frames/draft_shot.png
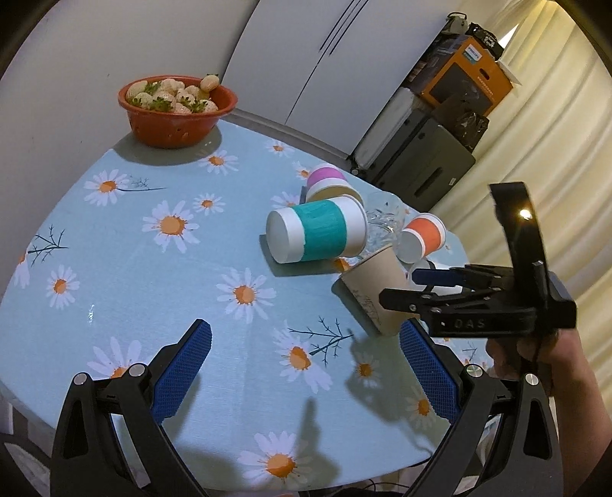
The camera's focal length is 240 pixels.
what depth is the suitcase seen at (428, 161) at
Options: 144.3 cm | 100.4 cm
100.4 cm

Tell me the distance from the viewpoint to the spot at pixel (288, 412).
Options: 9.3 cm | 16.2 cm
16.2 cm

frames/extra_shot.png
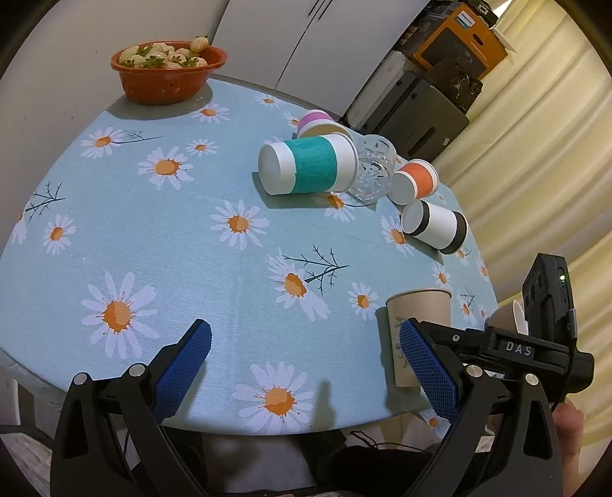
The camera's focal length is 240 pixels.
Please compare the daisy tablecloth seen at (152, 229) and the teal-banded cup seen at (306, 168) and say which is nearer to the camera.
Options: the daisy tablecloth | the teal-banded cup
the daisy tablecloth

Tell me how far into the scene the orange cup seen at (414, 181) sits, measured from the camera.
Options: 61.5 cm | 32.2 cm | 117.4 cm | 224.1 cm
32.2 cm

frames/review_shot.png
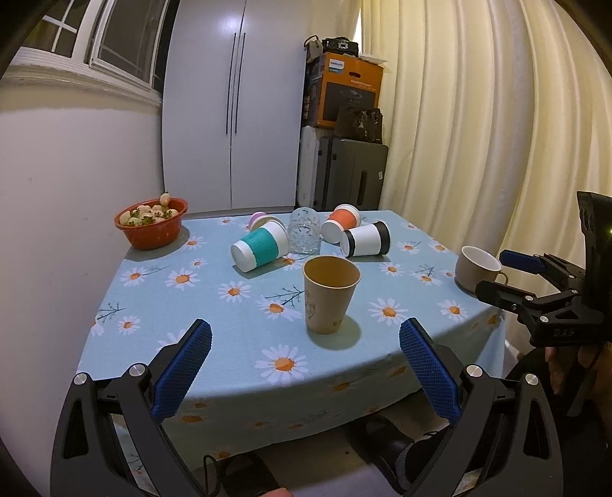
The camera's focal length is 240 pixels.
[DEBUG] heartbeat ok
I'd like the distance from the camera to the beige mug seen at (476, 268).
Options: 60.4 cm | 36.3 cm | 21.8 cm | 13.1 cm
36.3 cm

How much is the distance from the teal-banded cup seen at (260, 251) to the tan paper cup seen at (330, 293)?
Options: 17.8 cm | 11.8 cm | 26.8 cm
17.8 cm

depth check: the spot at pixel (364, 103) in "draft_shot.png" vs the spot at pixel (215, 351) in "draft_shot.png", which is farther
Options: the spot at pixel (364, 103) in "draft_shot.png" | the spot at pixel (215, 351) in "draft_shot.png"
the spot at pixel (364, 103) in "draft_shot.png"

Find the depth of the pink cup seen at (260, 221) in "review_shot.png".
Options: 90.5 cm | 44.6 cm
44.6 cm

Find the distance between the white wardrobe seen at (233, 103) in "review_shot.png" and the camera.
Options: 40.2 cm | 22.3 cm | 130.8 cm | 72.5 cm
130.8 cm

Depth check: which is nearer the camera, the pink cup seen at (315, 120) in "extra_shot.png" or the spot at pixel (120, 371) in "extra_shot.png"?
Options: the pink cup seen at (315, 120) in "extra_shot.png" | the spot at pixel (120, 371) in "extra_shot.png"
the spot at pixel (120, 371) in "extra_shot.png"

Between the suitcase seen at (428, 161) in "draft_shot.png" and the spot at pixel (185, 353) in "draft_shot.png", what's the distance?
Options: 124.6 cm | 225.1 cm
124.6 cm

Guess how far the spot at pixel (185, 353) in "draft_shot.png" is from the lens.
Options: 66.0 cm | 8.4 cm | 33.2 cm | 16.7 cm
8.4 cm

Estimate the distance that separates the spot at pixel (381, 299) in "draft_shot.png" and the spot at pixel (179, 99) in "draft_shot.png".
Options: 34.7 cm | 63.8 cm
34.7 cm

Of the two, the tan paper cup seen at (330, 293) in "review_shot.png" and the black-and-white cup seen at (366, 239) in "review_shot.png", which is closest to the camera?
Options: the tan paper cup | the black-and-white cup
the tan paper cup

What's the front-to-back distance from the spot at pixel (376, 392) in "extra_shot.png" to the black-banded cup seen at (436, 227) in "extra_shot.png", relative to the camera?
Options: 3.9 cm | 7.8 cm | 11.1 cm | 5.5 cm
11.1 cm

